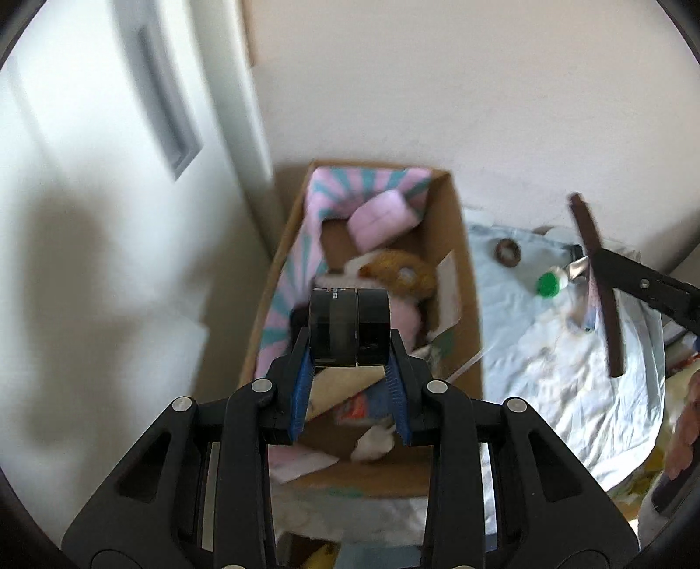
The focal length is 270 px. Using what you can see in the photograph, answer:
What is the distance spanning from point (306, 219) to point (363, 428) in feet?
0.786

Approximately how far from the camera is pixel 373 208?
345mm

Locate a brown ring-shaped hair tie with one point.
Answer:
(508,252)

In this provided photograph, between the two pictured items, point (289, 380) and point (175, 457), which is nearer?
point (175, 457)

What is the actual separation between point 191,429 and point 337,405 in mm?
228

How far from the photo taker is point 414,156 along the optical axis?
1.031ft

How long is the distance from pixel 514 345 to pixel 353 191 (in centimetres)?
31.5

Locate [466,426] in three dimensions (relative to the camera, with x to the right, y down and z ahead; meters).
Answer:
(0.032, 0.040, 0.062)

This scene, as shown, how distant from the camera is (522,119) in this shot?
8.50 inches

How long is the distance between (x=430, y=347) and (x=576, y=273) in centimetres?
29.1

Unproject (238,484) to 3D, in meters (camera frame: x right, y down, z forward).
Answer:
(-0.025, 0.046, 0.044)

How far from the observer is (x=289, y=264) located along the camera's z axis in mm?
267

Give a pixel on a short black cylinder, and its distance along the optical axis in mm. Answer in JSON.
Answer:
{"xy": [349, 326], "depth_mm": 111}

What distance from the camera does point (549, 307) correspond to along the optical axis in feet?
1.118

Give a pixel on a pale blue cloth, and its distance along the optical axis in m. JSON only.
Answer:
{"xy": [525, 350], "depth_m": 0.316}

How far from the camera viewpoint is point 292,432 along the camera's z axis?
0.228ft

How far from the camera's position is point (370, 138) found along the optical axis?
0.309 m

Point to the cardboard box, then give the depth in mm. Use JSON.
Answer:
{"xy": [464, 280], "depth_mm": 245}

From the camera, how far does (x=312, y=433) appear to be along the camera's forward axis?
0.827 feet

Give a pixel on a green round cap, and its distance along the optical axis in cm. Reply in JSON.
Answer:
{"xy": [549, 285], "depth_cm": 31.9}

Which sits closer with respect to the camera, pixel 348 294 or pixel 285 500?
pixel 348 294

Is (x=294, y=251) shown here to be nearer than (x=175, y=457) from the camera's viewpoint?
No

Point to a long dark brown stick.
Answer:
(600, 289)
